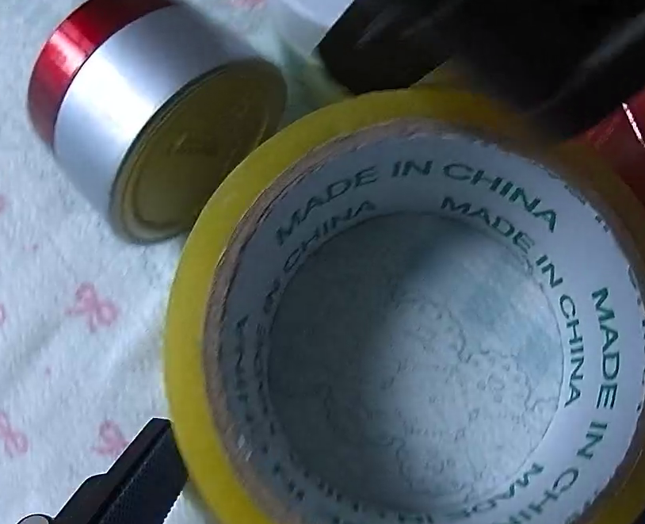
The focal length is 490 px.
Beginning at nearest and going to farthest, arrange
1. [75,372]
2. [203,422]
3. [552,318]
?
[203,422], [552,318], [75,372]

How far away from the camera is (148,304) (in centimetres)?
13.8

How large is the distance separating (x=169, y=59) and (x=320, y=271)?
0.214 feet

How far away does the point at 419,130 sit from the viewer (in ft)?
0.299

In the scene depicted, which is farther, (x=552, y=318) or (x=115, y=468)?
(x=552, y=318)

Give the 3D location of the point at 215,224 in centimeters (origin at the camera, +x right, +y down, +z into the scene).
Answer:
(-2.1, -0.7, 9.2)

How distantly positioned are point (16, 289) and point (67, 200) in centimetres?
3.6

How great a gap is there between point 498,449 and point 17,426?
147 mm

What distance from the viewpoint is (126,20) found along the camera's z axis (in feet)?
0.328

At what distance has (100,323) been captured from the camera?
0.138m

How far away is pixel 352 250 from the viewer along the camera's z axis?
12.8cm

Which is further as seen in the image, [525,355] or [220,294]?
[525,355]

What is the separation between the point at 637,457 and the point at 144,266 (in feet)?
0.453

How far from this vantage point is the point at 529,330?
0.115 meters

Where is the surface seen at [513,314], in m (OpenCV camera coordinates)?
(0.048, 0.013, 0.116)

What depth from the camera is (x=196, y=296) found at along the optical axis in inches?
3.52

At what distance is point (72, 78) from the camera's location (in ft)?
0.328

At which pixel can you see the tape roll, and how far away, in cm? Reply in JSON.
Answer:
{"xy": [426, 357], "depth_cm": 12.0}
